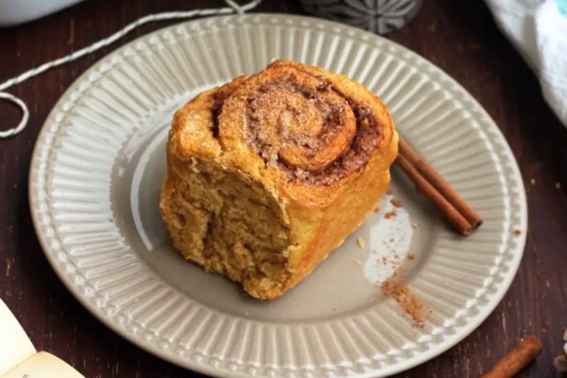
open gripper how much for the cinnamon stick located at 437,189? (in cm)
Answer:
1.0 centimetres
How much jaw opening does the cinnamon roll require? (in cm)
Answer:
7.6 centimetres
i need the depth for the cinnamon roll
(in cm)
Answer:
45.2 centimetres
